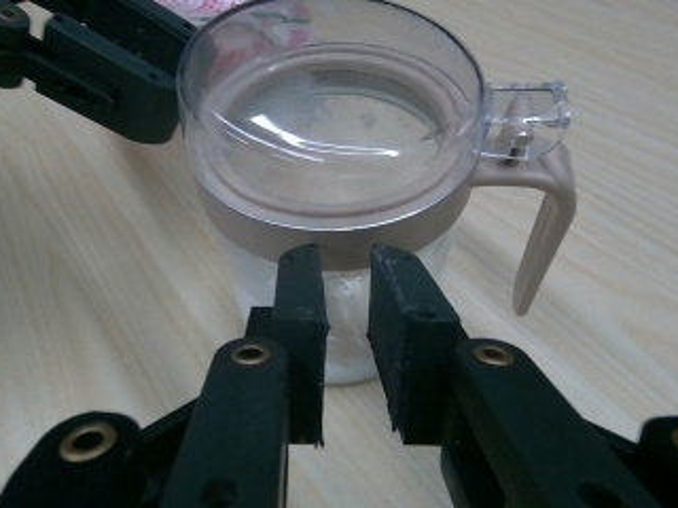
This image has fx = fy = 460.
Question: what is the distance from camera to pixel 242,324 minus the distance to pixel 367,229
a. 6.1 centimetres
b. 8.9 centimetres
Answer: b.

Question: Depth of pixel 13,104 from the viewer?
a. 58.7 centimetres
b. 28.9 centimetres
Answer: b.

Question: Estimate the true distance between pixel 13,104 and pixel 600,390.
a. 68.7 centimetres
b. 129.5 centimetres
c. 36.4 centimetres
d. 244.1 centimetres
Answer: c.

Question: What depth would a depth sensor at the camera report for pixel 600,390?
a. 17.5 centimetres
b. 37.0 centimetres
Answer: a.

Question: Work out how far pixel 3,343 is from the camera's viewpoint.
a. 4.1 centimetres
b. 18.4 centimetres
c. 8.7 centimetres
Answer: b.

